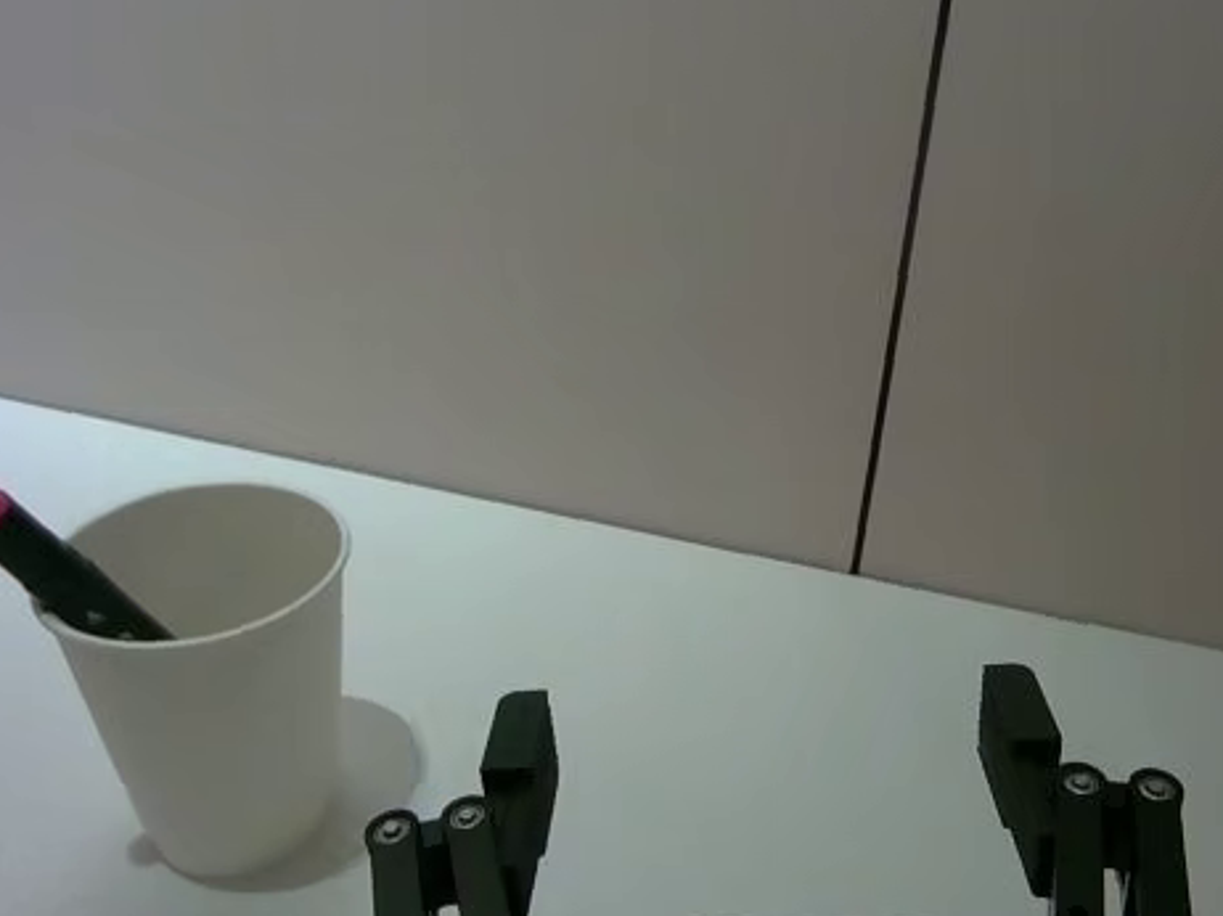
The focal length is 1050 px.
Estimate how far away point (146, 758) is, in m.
0.309
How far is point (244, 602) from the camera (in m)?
0.365
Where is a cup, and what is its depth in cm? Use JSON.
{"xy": [199, 684], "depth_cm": 29.7}
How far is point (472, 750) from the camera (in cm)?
40.4
